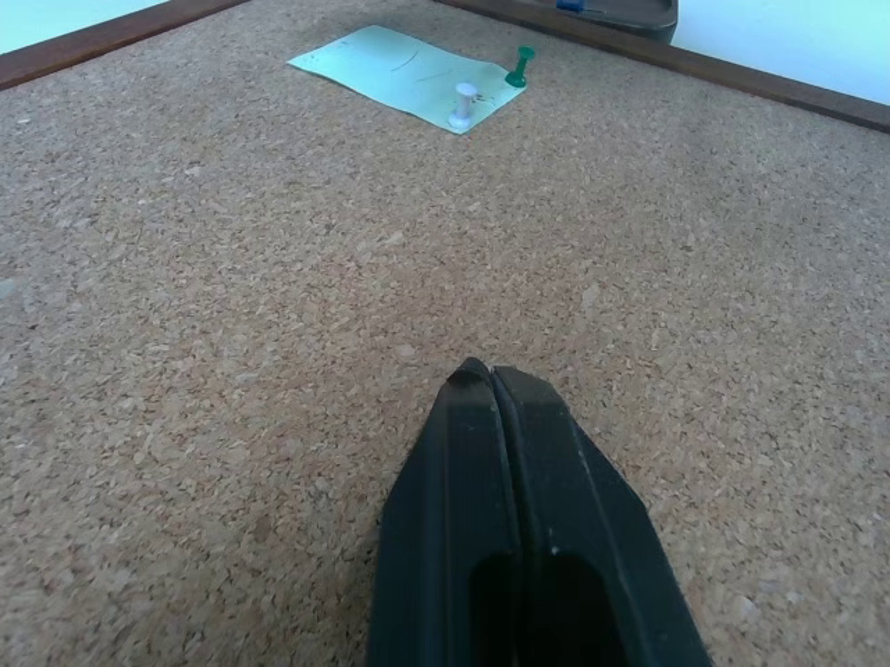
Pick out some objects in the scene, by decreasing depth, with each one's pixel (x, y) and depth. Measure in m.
light green paper: [392, 68]; 0.195 m
green push pin: [515, 78]; 0.193 m
white push pin: [459, 118]; 0.175 m

